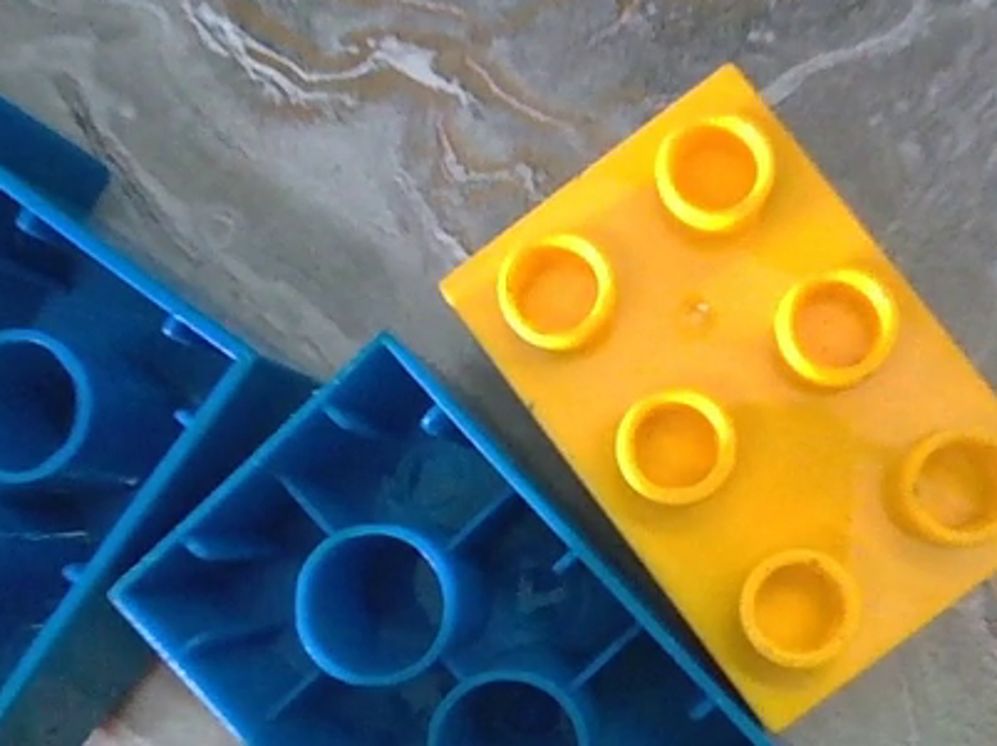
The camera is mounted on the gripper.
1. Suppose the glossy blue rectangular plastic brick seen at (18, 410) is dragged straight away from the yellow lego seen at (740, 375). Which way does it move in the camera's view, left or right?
left
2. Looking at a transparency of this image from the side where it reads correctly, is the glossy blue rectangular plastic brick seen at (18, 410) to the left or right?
left
